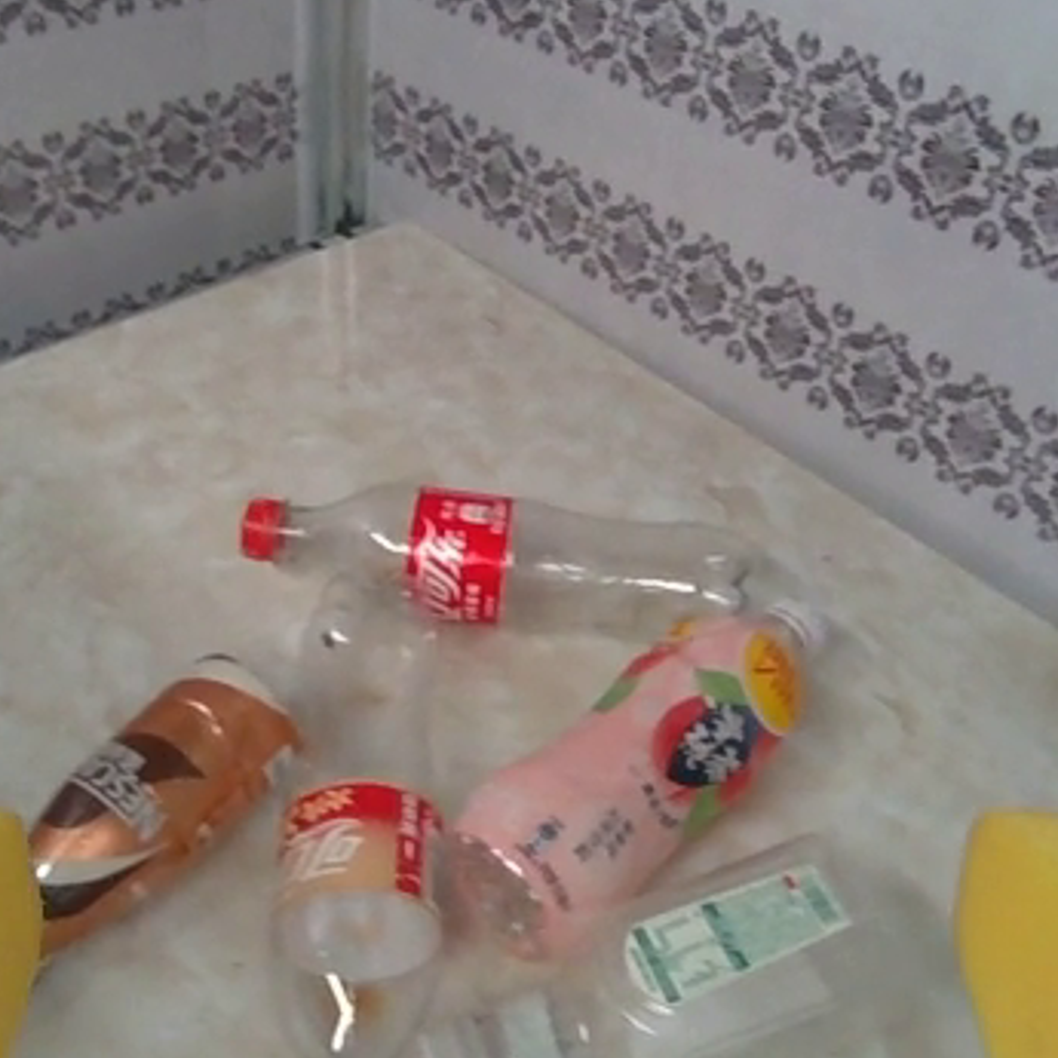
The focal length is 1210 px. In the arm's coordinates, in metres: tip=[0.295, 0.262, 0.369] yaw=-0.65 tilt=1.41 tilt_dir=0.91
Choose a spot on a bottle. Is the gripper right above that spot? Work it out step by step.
Bottle: pixel (197, 755)
Spot straight below the gripper: below the image
Gap right in the image ~ -0.092 m
Gap up in the image ~ 0.239 m
Image right, in the arm's axes = (cos(yaw), sin(yaw)) = (cos(-0.65), sin(-0.65)) = (0.796, -0.605)
Image up, in the arm's axes = (-sin(yaw), cos(yaw)) = (0.605, 0.796)
Move = gap right * image right + gap up * image up = -0.092 * (0.796, -0.605) + 0.239 * (0.605, 0.796) = (0.071, 0.246) m
Target = tip + move = (0.295, 0.262) + (0.071, 0.246) = (0.366, 0.508) m
Distance to move = sqrt(0.071**2 + 0.246**2) = 0.256 m
Lined up (within 0.02 m)? 0.256 >= 0.02, so no
